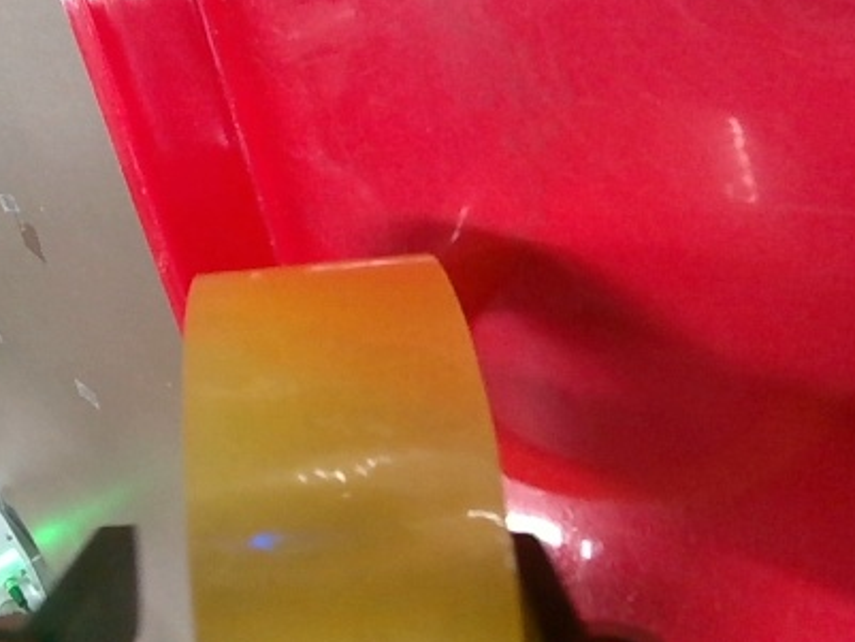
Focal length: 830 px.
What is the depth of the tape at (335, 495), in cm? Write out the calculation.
True span ≈ 4.7 cm
Edges: (189, 537), (503, 509)
Span in pixels = √((503 - 189)² + (537 - 509)²) = 315 px
Depth = focal length × true span / span in pixels = 830 × 4.7 / 315 = 12.4 cm
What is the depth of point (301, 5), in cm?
19.9
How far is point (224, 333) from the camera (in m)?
0.141
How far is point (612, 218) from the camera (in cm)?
15.6
